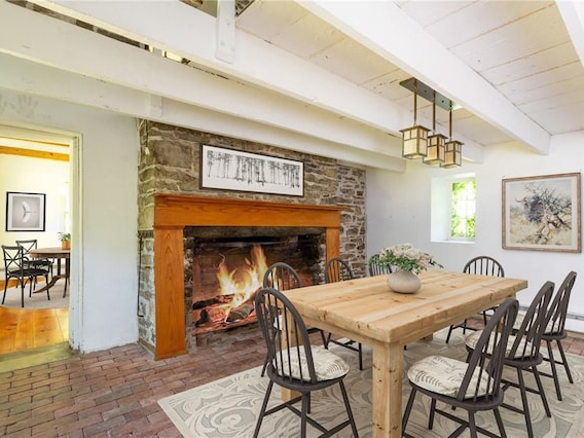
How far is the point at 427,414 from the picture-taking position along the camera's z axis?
2.05 metres

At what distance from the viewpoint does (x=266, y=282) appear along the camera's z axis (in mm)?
2387

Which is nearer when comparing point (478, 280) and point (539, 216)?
point (478, 280)

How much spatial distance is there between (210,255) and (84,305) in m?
1.22

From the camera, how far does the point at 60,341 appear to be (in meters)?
3.22

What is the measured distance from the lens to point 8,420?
1938 mm

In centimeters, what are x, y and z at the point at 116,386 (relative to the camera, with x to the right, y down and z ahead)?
(-130, 123, 233)

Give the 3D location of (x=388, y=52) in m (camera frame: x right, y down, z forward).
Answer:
(0.47, -0.82, 1.59)

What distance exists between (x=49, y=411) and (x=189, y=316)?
47.0 inches

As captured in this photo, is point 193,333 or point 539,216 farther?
point 539,216

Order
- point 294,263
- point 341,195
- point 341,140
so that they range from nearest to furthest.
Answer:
1. point 341,140
2. point 294,263
3. point 341,195

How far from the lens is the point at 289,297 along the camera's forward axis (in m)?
2.13

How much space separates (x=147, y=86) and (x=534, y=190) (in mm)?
4189

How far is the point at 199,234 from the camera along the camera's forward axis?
123 inches

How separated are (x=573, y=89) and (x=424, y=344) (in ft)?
8.19

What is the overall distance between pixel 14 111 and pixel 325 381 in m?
2.96

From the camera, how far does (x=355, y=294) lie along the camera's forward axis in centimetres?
224

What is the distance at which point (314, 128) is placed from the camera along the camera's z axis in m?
3.02

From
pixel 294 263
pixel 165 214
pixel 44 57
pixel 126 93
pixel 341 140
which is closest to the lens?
pixel 44 57

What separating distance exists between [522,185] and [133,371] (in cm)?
456

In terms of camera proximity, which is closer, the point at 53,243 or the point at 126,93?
the point at 126,93

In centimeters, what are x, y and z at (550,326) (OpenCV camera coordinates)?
(195, 81, 246)

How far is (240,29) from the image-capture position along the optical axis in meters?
1.75
